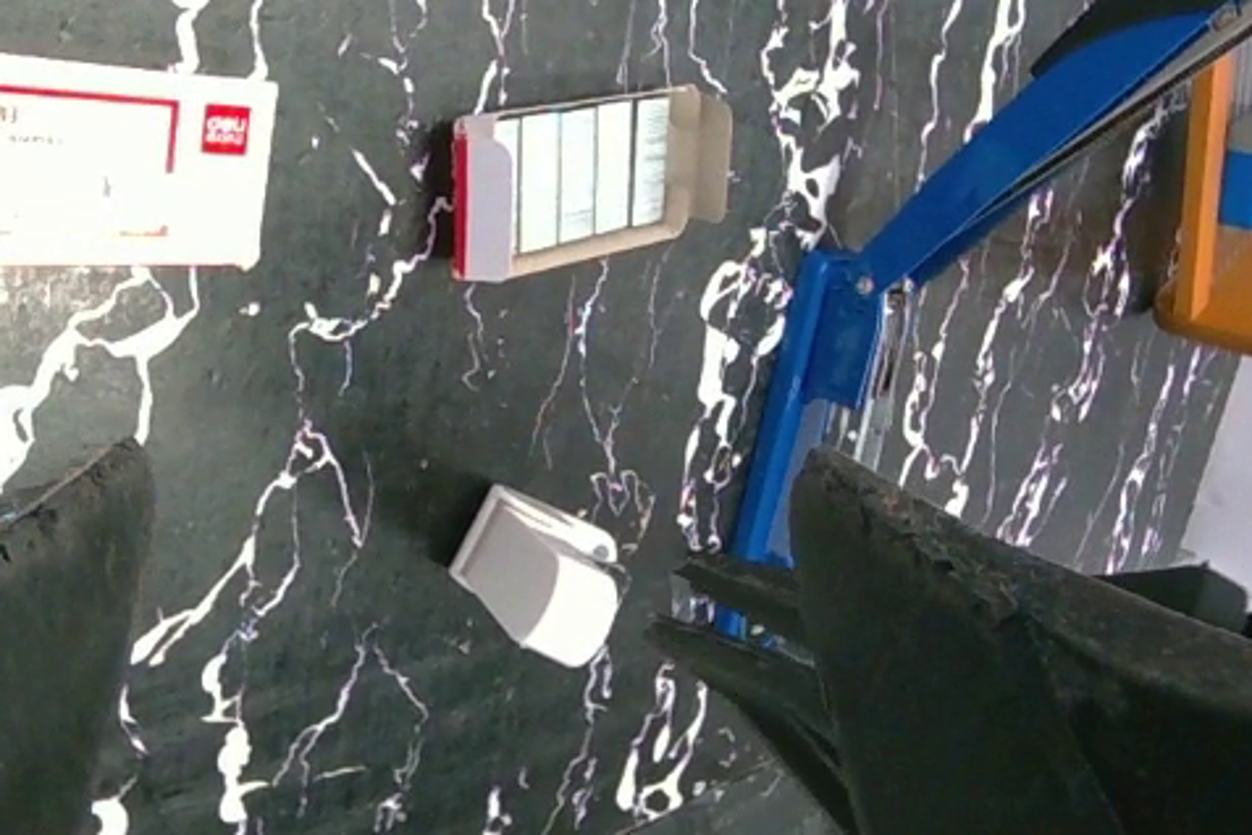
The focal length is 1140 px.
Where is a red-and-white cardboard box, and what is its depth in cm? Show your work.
Position in the image: (74, 156)
Endpoints: (63, 265), (81, 64)
Size in the image = sqrt((81 - 63)**2 + (265 - 64)**2) = 202 px
Real size ~ 3.6 cm
Distance = focal length * real size / size in the image = 1140 * 3.6 / 202 = 20.3 cm
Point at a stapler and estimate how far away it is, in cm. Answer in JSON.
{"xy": [969, 198], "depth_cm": 33.7}
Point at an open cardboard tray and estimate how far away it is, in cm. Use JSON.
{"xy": [704, 145], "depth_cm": 30.9}
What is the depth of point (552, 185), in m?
0.290
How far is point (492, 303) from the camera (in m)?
0.297
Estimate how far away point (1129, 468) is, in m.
0.640
